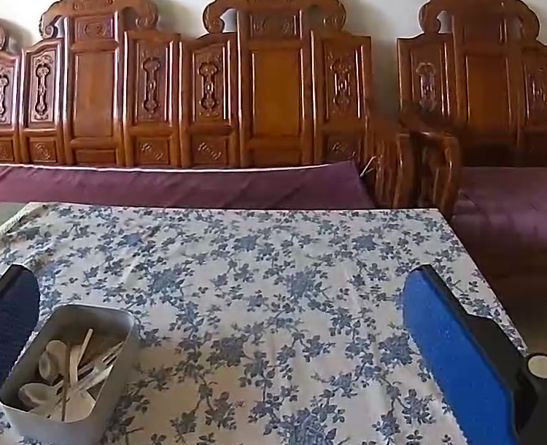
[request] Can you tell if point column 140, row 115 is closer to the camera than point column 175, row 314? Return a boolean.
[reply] false
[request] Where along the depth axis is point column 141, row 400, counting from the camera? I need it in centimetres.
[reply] 51.3
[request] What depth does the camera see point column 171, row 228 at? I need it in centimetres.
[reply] 93.7
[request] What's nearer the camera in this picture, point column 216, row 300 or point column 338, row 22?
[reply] point column 216, row 300
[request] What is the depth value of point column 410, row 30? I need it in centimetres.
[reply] 154.4
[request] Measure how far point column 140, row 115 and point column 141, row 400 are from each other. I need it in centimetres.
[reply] 131.8
